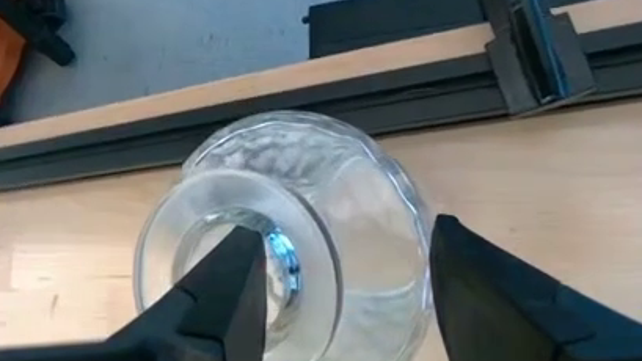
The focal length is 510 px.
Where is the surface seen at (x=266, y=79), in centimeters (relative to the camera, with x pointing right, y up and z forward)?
(-2.2, 4.1, 20.5)

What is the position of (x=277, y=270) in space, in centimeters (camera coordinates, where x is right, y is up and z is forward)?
(-1.0, -2.1, 12.0)

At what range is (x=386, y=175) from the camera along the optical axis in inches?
5.03

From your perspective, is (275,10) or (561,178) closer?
(561,178)

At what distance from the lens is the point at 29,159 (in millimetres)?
248

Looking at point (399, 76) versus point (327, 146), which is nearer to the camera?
point (327, 146)

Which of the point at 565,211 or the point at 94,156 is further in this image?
the point at 94,156

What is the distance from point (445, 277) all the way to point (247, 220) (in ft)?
0.165

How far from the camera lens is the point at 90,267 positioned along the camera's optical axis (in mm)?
235

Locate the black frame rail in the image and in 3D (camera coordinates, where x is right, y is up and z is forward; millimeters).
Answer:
[434,77], at (39, 36, 179)

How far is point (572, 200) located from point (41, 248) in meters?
0.234

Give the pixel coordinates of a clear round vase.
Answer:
[284, 259]

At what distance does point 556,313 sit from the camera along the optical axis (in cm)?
6.7

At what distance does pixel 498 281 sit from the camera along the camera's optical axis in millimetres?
76

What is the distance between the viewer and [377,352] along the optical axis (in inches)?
4.83

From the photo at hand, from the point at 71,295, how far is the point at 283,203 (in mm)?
167

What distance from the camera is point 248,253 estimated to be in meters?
0.090

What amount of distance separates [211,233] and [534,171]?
108mm

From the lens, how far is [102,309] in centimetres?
23.1
